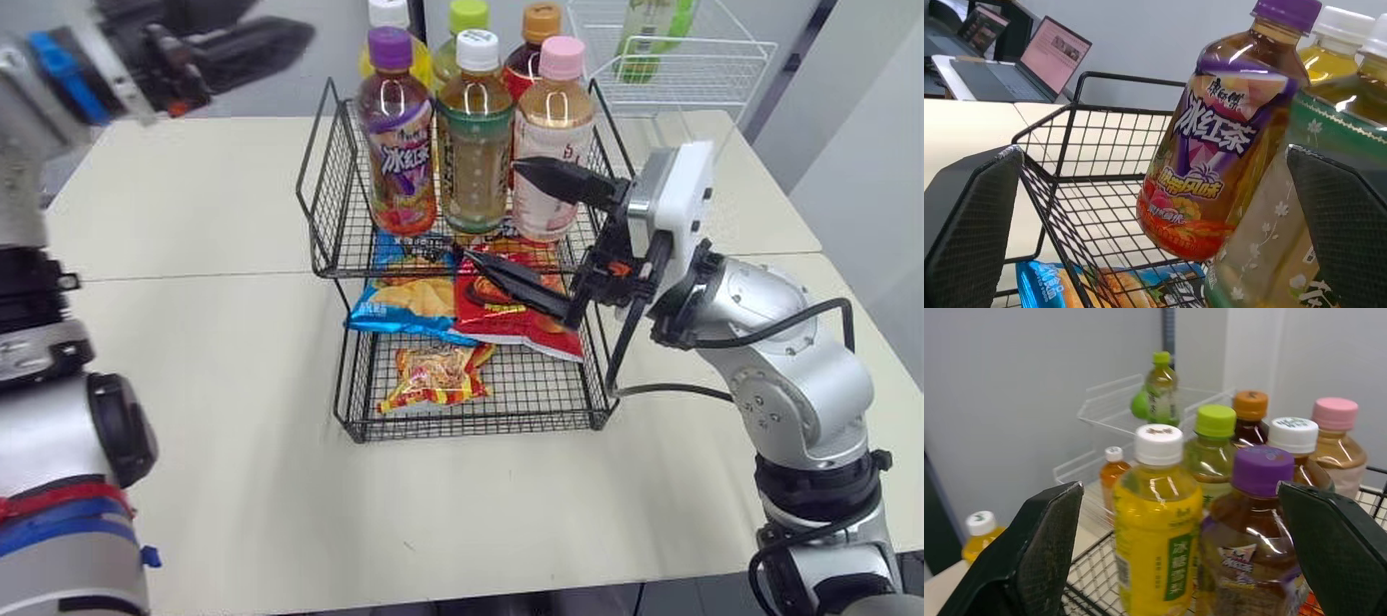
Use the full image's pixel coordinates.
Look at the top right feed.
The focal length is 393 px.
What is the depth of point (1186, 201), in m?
0.20
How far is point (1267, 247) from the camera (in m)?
0.16
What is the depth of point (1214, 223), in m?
0.20
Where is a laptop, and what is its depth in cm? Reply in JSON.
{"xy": [1045, 60], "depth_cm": 123.2}
